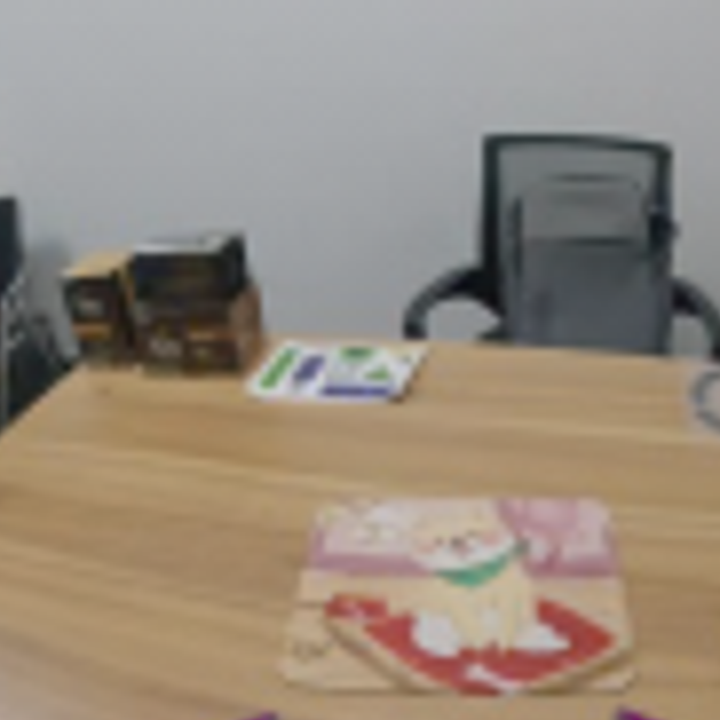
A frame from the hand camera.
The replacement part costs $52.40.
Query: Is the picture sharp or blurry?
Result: It is blurry, with soft edges and little fine detail.
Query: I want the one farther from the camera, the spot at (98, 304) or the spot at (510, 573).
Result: The spot at (98, 304).
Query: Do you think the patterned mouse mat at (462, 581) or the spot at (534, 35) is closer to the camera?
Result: The patterned mouse mat at (462, 581).
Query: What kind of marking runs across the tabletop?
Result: It has a light brown wood grain with streaks running across it.
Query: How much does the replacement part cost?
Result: $52.40
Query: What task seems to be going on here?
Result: No clear task is visible yet, though the camera is facing a flat mat on a table.
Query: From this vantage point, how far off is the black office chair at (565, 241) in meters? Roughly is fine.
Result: Approximately 1.4 m.
